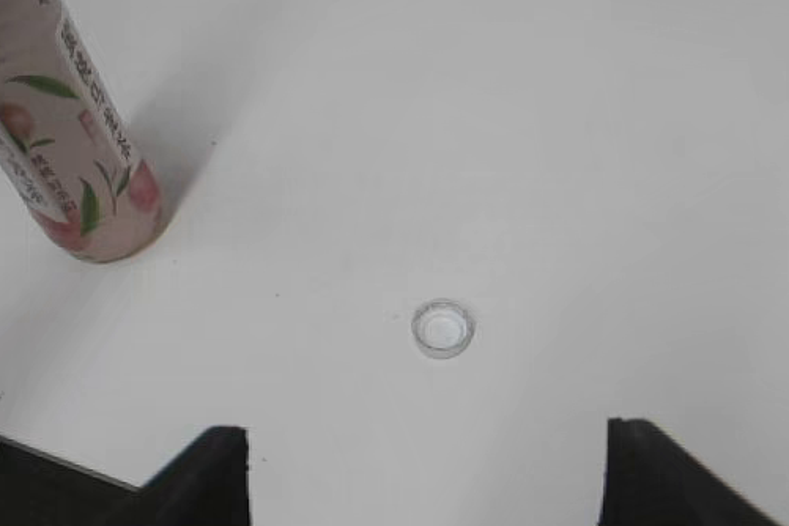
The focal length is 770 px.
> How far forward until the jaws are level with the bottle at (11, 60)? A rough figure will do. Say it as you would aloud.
two hundred thirty-nine millimetres
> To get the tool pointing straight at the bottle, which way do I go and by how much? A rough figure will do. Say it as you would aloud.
one hundred sixty-six millimetres left / thirty-eight millimetres up
